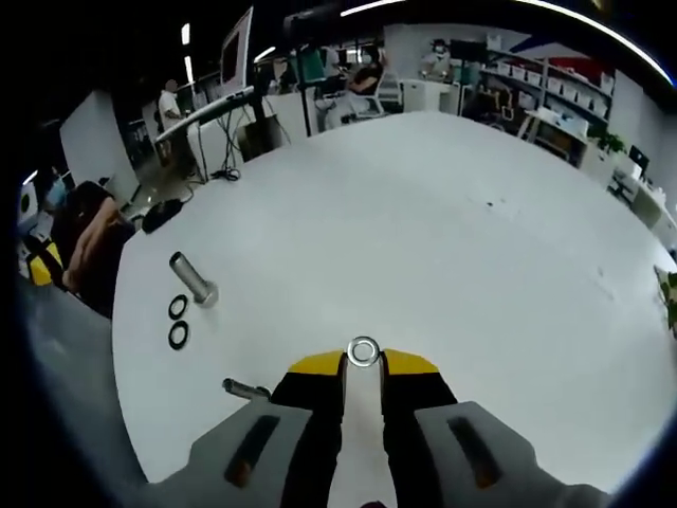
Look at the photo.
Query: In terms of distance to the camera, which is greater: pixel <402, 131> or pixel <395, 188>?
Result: pixel <402, 131>
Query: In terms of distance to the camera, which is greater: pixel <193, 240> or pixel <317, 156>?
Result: pixel <317, 156>
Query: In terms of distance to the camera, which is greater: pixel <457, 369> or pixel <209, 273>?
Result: pixel <209, 273>
